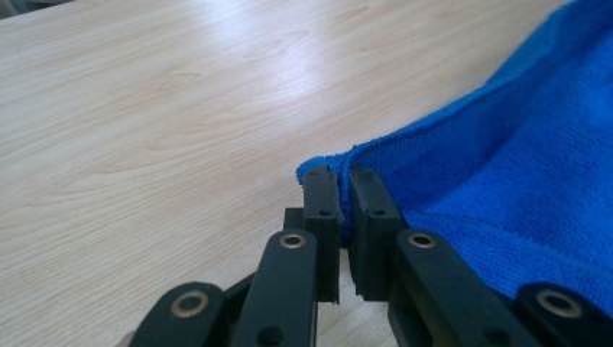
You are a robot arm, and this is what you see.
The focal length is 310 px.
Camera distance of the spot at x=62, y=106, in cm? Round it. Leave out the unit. 21
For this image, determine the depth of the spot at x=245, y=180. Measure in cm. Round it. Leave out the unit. 17
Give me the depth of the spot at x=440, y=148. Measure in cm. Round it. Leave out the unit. 14
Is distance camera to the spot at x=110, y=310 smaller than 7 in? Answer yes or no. yes
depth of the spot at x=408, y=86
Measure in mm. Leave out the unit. 221
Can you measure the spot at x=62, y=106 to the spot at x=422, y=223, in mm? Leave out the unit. 239
